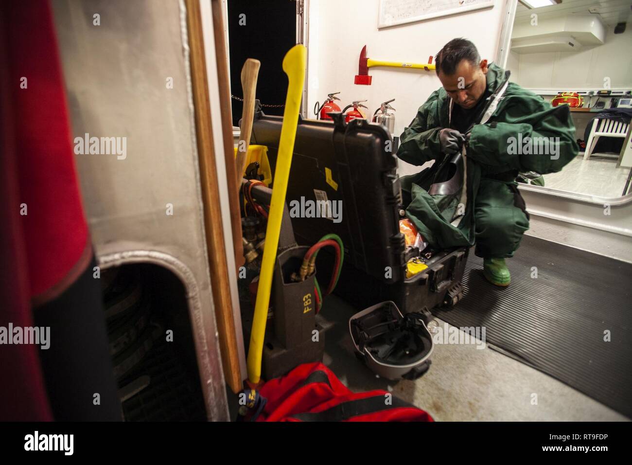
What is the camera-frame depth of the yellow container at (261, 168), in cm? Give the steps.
Edge pixels: (265, 145), (265, 185)
Actual size parallel to the image plane ~ 18.4 cm
Size in pixels = 185 - 145 = 40 px
Focal length ~ 310 px
Depth = focal length * actual size / size in pixels = 310 * 18.4 / 40 = 142.6 cm
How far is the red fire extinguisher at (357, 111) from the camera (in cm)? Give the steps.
Edge pixels: (345, 108), (367, 108)
Actual size parallel to the image plane ~ 18.2 cm
Size in pixels = 367 - 345 = 22 px
Depth = focal length * actual size / size in pixels = 310 * 18.2 / 22 = 256.5 cm
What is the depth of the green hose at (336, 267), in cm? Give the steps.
Edge pixels: (322, 237), (334, 288)
Actual size parallel to the image plane ~ 16.1 cm
Size in pixels = sqrt((334 - 322)**2 + (288 - 237)**2) = 52 px
Depth = focal length * actual size / size in pixels = 310 * 16.1 / 52 = 96.0 cm
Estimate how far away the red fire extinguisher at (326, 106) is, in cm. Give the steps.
Edge pixels: (329, 93), (329, 120)
Actual size parallel to the image plane ~ 24.1 cm
Size in pixels = 120 - 93 = 27 px
Depth = focal length * actual size / size in pixels = 310 * 24.1 / 27 = 276.7 cm
